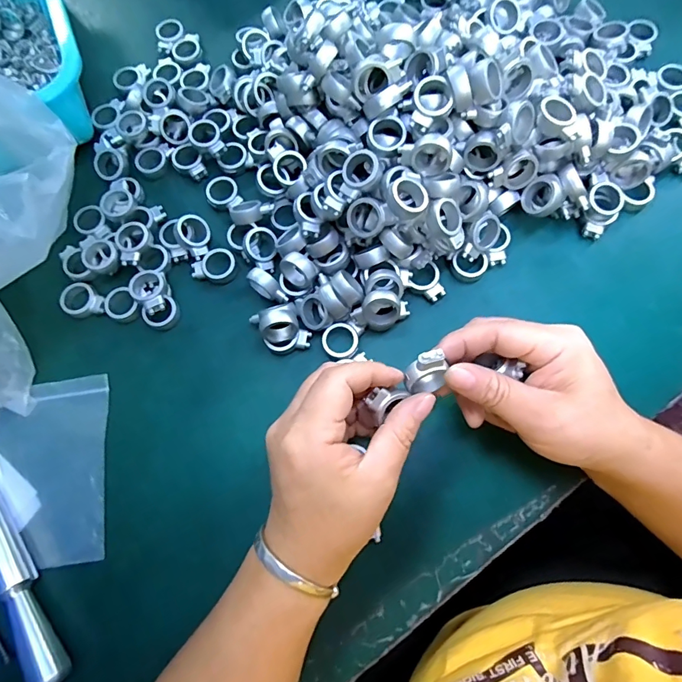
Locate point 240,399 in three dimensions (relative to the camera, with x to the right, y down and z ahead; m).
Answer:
(-0.072, 0.042, 0.307)

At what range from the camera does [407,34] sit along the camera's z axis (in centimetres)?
27.9

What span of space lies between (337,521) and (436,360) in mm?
96

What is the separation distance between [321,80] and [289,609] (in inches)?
12.56

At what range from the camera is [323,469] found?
0.664 ft

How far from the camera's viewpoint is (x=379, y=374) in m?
0.227

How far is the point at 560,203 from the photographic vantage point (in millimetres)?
304

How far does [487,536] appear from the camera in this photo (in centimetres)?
27.4

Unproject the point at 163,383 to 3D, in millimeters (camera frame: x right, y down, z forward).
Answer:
(-129, 31, 311)

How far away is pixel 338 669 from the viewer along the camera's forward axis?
0.259 metres

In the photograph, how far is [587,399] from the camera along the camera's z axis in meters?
0.224

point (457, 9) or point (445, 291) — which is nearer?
point (445, 291)

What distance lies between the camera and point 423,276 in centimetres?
31.7

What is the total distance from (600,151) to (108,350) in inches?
15.15

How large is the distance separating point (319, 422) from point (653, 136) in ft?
1.067

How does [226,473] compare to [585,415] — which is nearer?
[585,415]

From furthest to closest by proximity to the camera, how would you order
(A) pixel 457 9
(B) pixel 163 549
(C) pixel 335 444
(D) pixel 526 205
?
(A) pixel 457 9 → (D) pixel 526 205 → (B) pixel 163 549 → (C) pixel 335 444

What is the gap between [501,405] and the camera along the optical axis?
231 mm

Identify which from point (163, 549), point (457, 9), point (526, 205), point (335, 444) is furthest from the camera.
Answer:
point (457, 9)

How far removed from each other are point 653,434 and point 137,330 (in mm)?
343

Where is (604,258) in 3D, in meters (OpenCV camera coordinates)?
(0.200, -0.063, 0.326)

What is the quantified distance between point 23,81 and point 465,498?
0.499m
